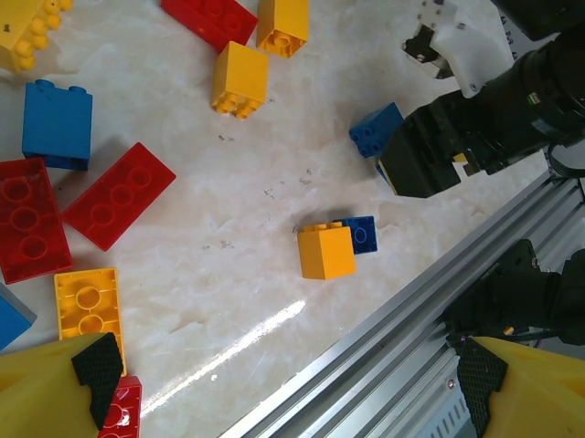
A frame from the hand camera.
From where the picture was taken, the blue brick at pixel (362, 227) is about thirty-one centimetres away.
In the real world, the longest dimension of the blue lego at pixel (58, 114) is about four centimetres.
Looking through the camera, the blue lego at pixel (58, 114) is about twenty centimetres away.
